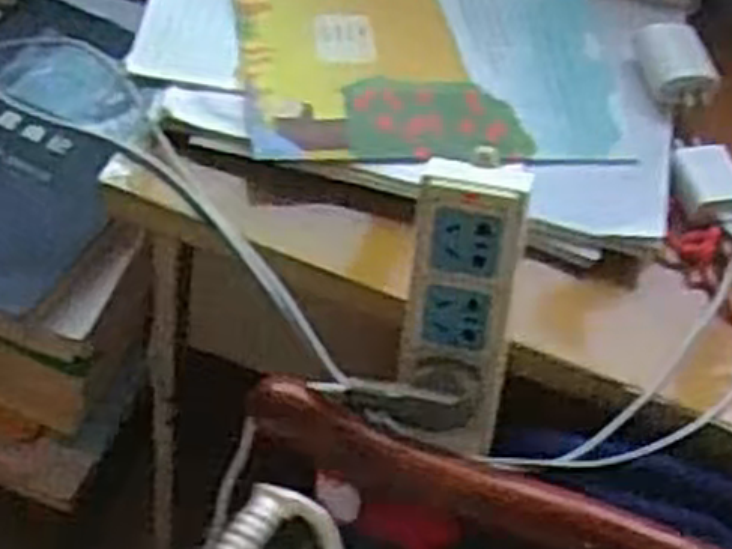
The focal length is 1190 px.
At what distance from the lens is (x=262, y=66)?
67.5 centimetres

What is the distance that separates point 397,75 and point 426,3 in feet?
0.219

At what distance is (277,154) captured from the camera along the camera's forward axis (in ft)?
2.139

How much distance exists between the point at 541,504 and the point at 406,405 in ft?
0.271

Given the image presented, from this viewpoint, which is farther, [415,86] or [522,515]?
[415,86]

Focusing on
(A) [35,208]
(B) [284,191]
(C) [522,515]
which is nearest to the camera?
(C) [522,515]

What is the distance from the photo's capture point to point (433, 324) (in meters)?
0.597

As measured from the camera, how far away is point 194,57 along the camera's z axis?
0.686 m

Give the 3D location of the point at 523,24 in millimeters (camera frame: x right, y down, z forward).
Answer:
(98, -154, 744)

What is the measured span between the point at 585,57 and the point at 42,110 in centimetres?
34.3

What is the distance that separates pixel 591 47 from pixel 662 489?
0.906 feet

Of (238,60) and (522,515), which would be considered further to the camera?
(238,60)

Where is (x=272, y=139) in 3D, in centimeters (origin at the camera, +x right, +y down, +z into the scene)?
(-5.1, -7.3, 65.5)

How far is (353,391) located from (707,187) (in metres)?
0.255

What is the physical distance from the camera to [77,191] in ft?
2.442

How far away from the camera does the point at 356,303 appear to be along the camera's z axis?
682 millimetres

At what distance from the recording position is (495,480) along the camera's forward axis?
57.4cm

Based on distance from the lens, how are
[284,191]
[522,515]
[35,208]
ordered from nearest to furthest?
1. [522,515]
2. [284,191]
3. [35,208]

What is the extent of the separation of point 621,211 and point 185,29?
10.66 inches

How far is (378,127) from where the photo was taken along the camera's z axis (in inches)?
26.41

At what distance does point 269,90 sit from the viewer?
667mm

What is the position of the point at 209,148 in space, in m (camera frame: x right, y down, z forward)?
(-0.086, -0.069, 0.658)

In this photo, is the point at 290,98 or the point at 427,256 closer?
the point at 427,256
